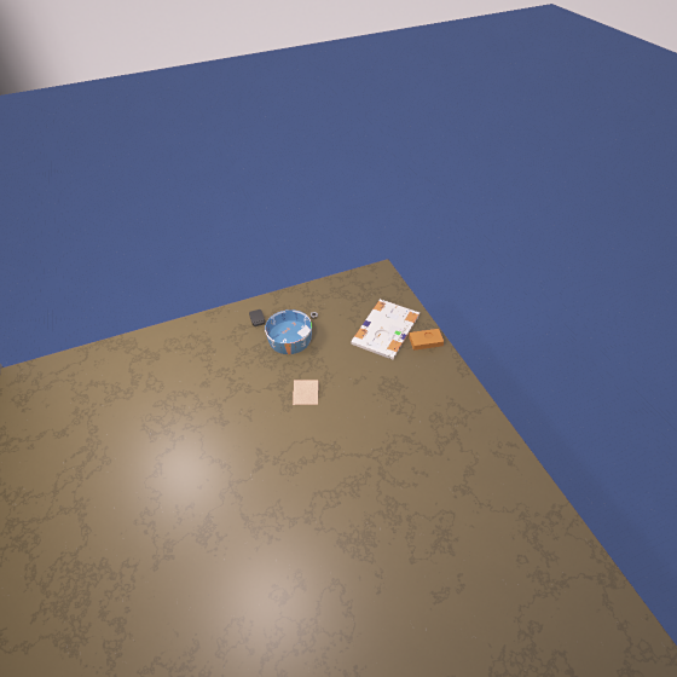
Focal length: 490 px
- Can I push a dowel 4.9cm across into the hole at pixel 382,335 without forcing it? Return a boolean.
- False
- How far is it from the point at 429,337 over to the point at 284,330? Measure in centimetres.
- 32.7cm
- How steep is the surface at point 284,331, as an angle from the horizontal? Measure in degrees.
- 0 deg
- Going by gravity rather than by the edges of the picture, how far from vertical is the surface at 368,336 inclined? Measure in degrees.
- 89 deg
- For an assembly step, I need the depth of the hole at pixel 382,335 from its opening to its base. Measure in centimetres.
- 0.7cm
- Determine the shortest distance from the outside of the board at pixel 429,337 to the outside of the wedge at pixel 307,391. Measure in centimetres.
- 22.5cm
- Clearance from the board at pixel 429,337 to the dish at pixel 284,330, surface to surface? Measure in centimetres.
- 21.8cm
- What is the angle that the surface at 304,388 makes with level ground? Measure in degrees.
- 14 deg
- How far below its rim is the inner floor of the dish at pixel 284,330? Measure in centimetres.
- 3.2cm
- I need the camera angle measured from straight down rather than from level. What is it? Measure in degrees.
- 42 deg
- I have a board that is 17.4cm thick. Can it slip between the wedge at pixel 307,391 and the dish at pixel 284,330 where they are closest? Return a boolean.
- False
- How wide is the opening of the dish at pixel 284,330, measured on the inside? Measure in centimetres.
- 10.0cm
